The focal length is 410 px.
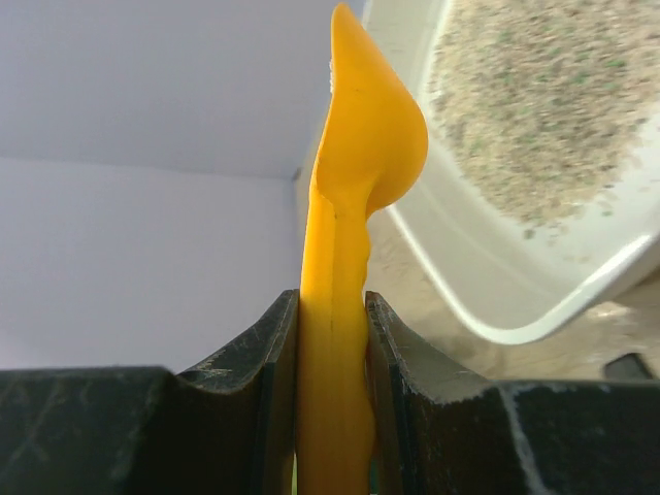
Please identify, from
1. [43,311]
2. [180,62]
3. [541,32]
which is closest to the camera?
[541,32]

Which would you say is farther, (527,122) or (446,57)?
(446,57)

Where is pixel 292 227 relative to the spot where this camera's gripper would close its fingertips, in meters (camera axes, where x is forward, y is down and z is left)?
(0.875, -0.084, 0.114)

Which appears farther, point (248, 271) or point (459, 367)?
point (248, 271)

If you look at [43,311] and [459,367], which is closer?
[459,367]

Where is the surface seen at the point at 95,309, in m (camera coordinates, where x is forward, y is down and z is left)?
(0.809, 0.113, 0.488)

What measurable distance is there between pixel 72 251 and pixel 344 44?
875 mm

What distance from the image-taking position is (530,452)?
0.099 feet

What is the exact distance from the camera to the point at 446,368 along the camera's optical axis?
80mm

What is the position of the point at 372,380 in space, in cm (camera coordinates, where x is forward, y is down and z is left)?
(10.4, 3.2, -0.9)

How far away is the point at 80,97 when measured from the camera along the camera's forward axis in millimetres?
752

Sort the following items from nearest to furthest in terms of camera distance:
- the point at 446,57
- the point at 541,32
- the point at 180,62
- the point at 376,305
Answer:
the point at 376,305
the point at 541,32
the point at 446,57
the point at 180,62

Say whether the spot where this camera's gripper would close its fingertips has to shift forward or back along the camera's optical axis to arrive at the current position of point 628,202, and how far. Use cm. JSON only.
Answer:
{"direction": "forward", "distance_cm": 8.2}

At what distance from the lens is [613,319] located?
24.3 cm

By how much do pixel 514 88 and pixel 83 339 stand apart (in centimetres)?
84.1

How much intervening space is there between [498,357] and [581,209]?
140mm

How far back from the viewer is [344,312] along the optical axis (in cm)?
12.3

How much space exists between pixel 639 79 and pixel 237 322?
0.807 metres

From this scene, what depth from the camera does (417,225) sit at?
0.320m

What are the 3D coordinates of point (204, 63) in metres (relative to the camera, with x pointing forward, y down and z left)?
(0.710, -0.336, 0.236)

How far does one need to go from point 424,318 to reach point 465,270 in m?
0.174

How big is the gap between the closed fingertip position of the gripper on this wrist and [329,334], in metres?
0.031

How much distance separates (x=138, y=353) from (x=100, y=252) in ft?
0.771

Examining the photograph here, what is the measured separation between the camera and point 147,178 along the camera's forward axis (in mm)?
960

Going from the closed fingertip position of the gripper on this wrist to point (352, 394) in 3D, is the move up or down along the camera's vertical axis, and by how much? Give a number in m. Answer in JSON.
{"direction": "down", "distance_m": 0.020}

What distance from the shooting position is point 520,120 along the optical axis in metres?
0.298

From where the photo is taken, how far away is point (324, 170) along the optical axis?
0.495 ft
